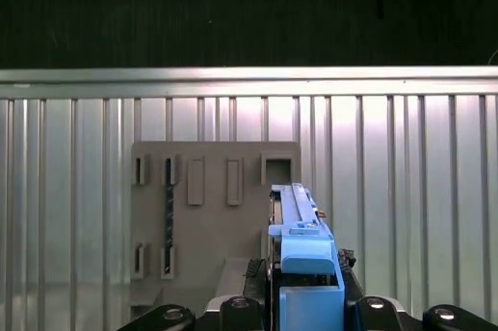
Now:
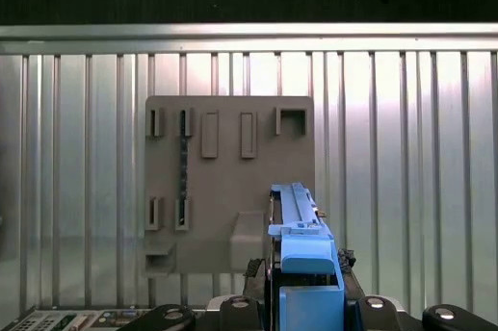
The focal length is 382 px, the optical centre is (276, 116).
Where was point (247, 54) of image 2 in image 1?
[233, 98]
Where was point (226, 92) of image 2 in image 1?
[213, 138]
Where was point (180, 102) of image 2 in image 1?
[166, 148]
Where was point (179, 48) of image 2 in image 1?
[165, 93]
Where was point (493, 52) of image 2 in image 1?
[482, 95]
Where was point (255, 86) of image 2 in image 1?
[241, 131]
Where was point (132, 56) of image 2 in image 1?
[118, 100]
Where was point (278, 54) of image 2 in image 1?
[265, 98]
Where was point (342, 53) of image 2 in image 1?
[329, 97]
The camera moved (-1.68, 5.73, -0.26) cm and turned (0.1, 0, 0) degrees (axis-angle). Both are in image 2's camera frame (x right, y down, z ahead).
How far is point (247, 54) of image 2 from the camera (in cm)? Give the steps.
Match in image 1: (233, 98)
Lens distortion: small
With the camera's turn undone = (233, 98) rotated by (-0.1, 0, 0) degrees = (233, 99)
Disparity in y = 99 − 54 = 45 px
Pixels from centre = 99 − 116 = -17 px
Depth = (focal length × move down − pixels from centre × move ahead) ÷ disparity = (382 × 5.73 − (-17) × (-0.26)) ÷ 45 = (2188.86 − 4.42) ÷ 45 = 2184.44 ÷ 45 = 48.5 cm
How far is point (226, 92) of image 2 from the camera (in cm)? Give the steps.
Match in image 1: (213, 138)
Lens distortion: small
With the camera's turn undone = (213, 138) rotated by (-0.1, 0, 0) degrees = (213, 139)
Disparity in y = 139 − 92 = 47 px
Pixels from centre = 139 − 116 = 23 px
Depth = (focal length × move down − pixels from centre × move ahead) ÷ disparity = (382 × 5.73 − 23 × (-0.26)) ÷ 47 = (2188.86 − (-5.98)) ÷ 47 = 2194.84 ÷ 47 = 46.7 cm
